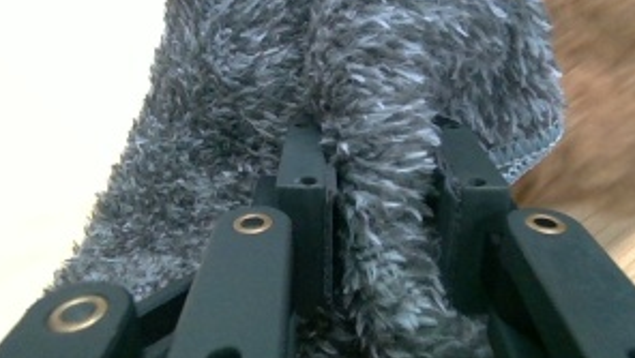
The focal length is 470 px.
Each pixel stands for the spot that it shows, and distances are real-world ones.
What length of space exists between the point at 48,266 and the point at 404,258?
0.175 m

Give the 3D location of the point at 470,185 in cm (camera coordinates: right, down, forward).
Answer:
(2.7, 0.1, 7.9)

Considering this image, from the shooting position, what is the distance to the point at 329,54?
0.093 metres

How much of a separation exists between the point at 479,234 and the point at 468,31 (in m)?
0.043

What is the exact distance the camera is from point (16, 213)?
21.6cm

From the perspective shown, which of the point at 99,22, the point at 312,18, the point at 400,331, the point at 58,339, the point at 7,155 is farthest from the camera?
the point at 99,22

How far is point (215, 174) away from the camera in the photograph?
11.6 centimetres

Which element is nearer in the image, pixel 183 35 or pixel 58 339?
pixel 58 339

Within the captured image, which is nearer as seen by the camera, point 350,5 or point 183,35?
point 350,5

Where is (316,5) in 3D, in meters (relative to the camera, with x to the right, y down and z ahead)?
(0.000, -0.038, 0.101)

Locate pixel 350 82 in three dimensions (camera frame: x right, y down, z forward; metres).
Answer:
(0.007, -0.019, 0.091)

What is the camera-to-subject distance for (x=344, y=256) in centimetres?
8.9

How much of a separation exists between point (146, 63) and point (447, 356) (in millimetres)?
260

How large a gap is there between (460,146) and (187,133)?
66mm

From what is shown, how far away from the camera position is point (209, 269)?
66mm

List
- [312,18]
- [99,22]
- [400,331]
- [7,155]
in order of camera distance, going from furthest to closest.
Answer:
[99,22], [7,155], [312,18], [400,331]

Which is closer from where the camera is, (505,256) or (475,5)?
(505,256)

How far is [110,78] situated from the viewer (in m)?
0.275

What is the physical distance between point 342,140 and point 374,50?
1.9 cm

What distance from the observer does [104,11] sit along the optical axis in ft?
1.026

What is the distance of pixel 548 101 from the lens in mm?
105

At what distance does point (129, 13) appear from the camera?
313 millimetres

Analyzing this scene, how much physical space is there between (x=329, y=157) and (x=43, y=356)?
0.056m
